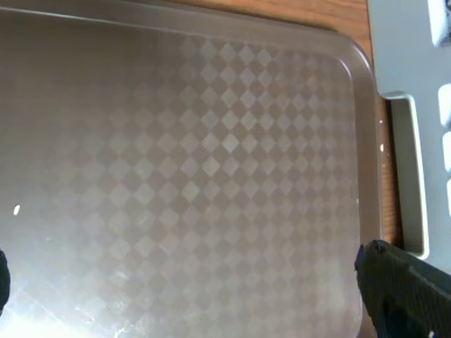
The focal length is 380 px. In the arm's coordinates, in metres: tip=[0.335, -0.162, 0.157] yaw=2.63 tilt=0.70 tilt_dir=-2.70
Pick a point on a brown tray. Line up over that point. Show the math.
Brown tray: at (134, 139)
Spot straight below the gripper: (65, 202)
Gap right in the picture ≈ 0.045 m
Gap up in the picture ≈ 0.042 m
Picture right, in the arm's axes = (cos(yaw), sin(yaw)) = (cos(2.63), sin(2.63)) = (-0.872, 0.490)
Picture up, in the arm's axes = (-sin(yaw), cos(yaw)) = (-0.490, -0.872)
Move = gap right × picture right + gap up × picture up = 0.045 × (-0.872, 0.490) + 0.042 × (-0.490, -0.872) = (-0.060, -0.015) m
Target = tip + move = (0.335, -0.162) + (-0.060, -0.015) = (0.275, -0.177) m
Distance to move = √((-0.060)² + (-0.015)²) = 0.062 m
Lined up already (within 0.02 m)? 0.062 ≥ 0.02, so no
